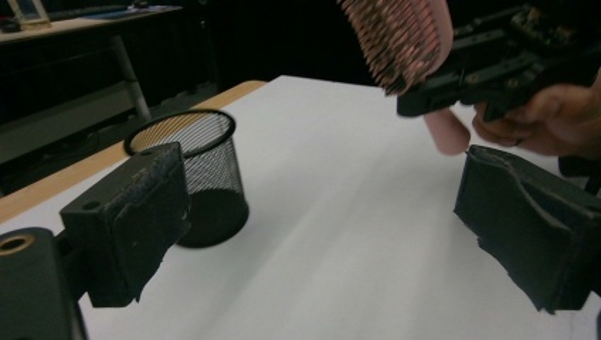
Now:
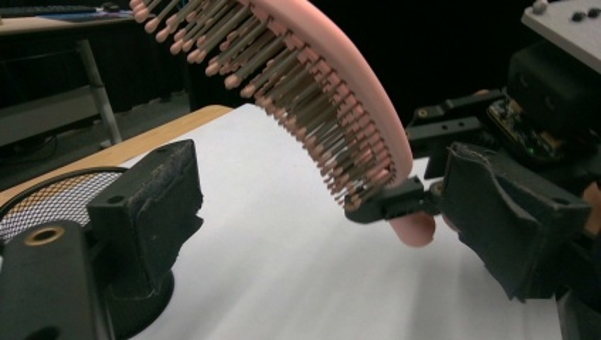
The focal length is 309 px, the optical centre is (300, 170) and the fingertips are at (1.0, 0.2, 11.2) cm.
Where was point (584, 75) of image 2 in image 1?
out of view
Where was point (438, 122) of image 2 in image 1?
[469, 36]
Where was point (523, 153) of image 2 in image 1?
[541, 46]
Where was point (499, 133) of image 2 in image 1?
[521, 37]
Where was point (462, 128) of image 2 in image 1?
[489, 38]
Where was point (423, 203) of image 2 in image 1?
[460, 93]
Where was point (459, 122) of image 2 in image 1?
[486, 34]
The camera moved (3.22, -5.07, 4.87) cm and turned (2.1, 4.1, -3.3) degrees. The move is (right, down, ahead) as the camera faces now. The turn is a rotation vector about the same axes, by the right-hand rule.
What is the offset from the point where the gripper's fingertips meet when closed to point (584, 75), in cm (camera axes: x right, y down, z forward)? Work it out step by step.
Match in image 1: out of view, so can't triangulate
Estimated depth ~ 13.4 cm
Right of the camera ~ 12.5 cm
Down from the camera ~ -4.1 cm
Offset = (right, down, depth) - fingertips = (12.5, -4.1, 13.4) - (1.0, 0.2, 11.2) = (11.5, -4.3, 2.2) cm
Between the fingers? no
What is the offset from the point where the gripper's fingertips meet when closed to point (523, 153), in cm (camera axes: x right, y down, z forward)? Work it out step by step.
Match in image 1: (541, 46)
Lens distortion: small
Without the rotation = (541, 46) rotated by (-2.1, -4.1, 3.3) degrees = (510, 77)
Parallax in y = 77 - 153 = -76 px
Pixels from centre = 77 - 170 = -93 px
Depth = (focal length * move down - pixels from centre * move ahead) / parallax = (309 * (-5.07) - (-93) * 4.87) / (-76) = (-1566.63 - (-452.91)) / (-76) = -1113.72 / (-76) = 14.7 cm
Right of the camera ~ 10.8 cm
Down from the camera ~ -0.8 cm
Offset = (right, down, depth) - fingertips = (10.8, -0.8, 14.7) - (1.0, 0.2, 11.2) = (9.8, -1.0, 3.5) cm
Between the fingers? no
